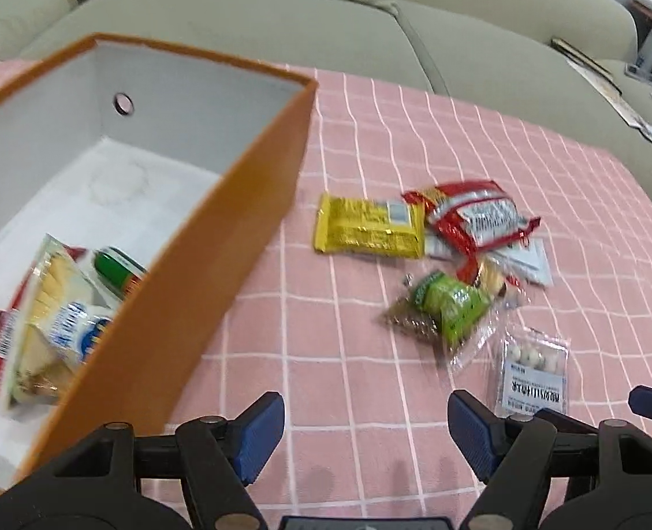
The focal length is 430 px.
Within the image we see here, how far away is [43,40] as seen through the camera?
556 millimetres

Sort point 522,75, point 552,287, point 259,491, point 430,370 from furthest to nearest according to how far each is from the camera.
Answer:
1. point 522,75
2. point 552,287
3. point 430,370
4. point 259,491

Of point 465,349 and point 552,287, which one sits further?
point 552,287

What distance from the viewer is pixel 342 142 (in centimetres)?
43.3

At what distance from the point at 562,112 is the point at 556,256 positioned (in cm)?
45.0

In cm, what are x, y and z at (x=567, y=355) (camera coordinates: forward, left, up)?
(30.5, -19.6, -7.1)

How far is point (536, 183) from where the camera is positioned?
47.4 cm

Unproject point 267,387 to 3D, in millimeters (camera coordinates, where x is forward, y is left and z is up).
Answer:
(248, 36, -72)

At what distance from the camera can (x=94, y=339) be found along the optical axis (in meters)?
0.186

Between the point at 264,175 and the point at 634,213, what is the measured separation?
0.543 m

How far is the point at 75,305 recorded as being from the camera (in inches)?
7.65

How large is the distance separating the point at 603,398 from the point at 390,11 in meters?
0.874

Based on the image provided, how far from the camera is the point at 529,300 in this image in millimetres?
337

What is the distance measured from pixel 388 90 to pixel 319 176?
234 mm

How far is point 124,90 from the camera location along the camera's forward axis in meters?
0.327

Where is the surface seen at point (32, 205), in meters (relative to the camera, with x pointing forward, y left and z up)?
(0.301, 0.250, 0.054)

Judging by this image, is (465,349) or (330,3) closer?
(465,349)

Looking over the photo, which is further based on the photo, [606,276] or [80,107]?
[606,276]

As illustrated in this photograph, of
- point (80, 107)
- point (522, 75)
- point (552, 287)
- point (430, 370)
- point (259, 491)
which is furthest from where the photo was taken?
point (522, 75)

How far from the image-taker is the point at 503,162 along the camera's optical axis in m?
0.487

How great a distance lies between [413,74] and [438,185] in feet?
1.110

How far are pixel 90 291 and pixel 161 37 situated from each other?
51.4 cm

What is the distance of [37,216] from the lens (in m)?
0.296
